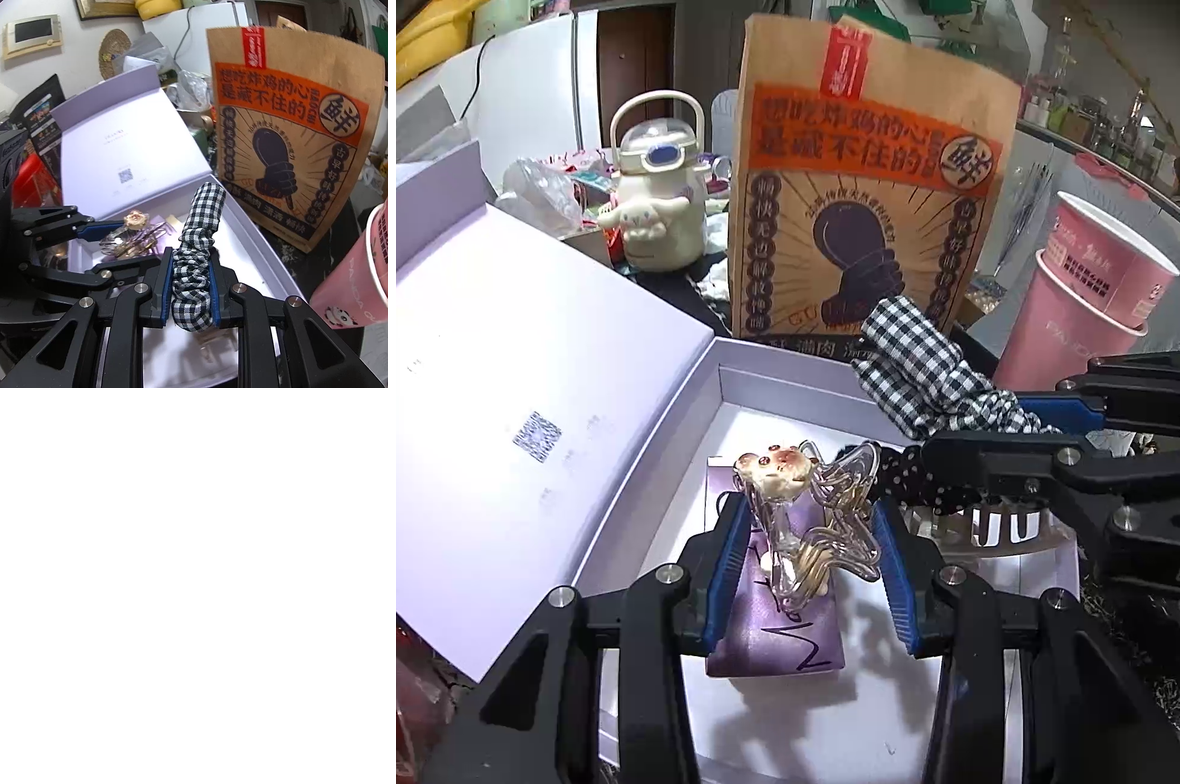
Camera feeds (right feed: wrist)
Operator: Taking depth into account, what's the distance between the open lavender box at <798, 386> and the point at <508, 425>? (in cm)
Robot: 16.3 cm
Operator: the camera and the scrunchie at <924, 375> less than 20 cm apart? (Y/N)
Robot: Y
Operator: Work out how far the open lavender box at <798, 386> is from the camera's viewpoint. (in cm)
Robot: 22.5 cm
Operator: distance from camera to the tall brown paper bag at <870, 211>? (in cm)
Robot: 17.9 cm
Operator: I'd like to know the distance between the tall brown paper bag at <870, 211> and the cream kettle-shaped bottle at <659, 200>. (in cm)
Robot: 21.8 cm
